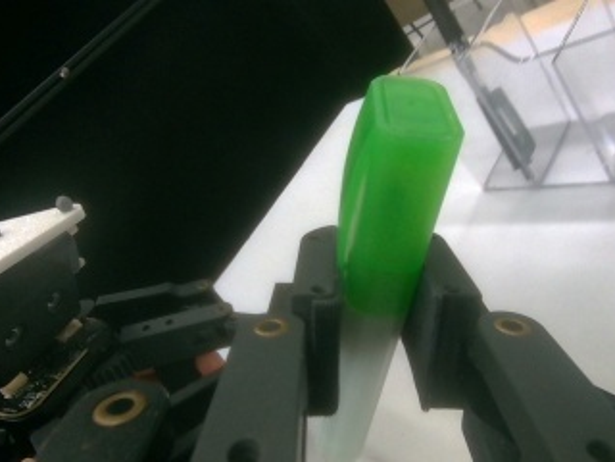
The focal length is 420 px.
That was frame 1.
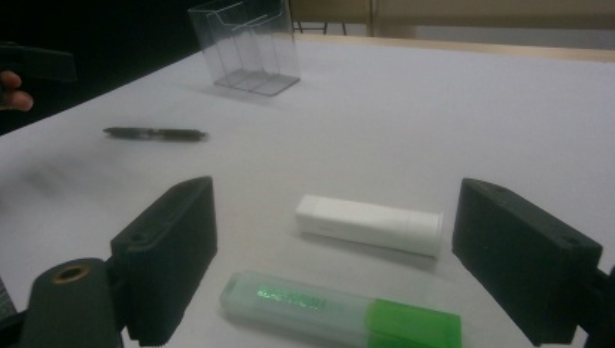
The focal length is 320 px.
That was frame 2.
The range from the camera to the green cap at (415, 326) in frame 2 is 147 mm.
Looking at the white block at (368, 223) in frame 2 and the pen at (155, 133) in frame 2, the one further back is the pen.
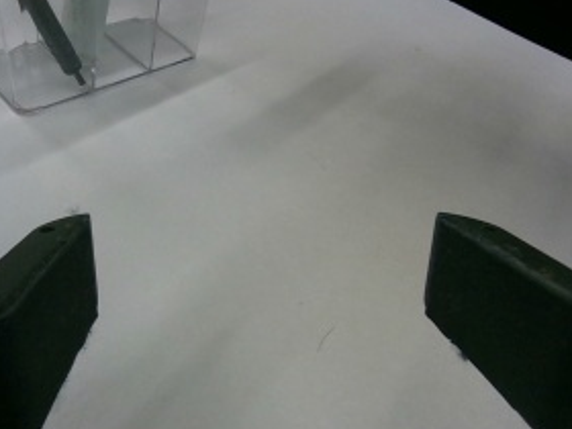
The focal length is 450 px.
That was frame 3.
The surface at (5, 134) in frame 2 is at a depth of 435 mm.
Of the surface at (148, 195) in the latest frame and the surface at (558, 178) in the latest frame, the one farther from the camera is the surface at (558, 178) in the latest frame.
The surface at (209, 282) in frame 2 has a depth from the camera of 201 mm.
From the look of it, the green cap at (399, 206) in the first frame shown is 73 mm from the camera.
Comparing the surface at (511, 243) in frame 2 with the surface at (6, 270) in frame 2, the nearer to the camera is the surface at (511, 243) in frame 2.
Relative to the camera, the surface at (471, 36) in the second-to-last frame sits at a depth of 1607 mm.
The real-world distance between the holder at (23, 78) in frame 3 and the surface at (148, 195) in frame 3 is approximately 83 mm.
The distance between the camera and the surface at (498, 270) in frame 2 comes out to 80 mm.
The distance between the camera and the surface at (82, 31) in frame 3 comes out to 202 mm.
